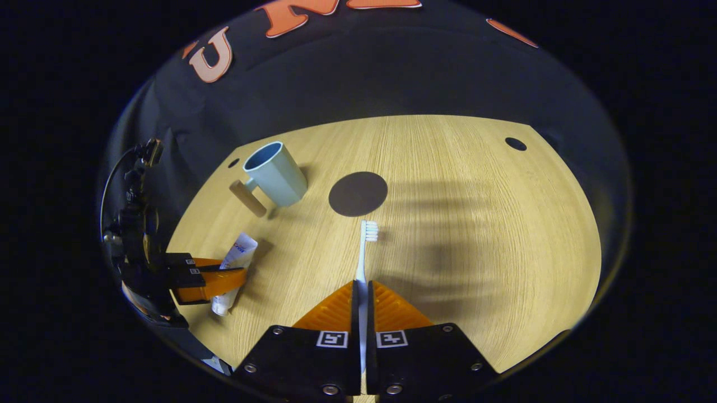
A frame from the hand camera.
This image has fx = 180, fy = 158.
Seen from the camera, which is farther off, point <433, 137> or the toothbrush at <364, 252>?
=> Point <433, 137>
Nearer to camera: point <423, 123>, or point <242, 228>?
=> Point <242, 228>
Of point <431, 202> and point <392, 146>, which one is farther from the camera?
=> Point <392, 146>
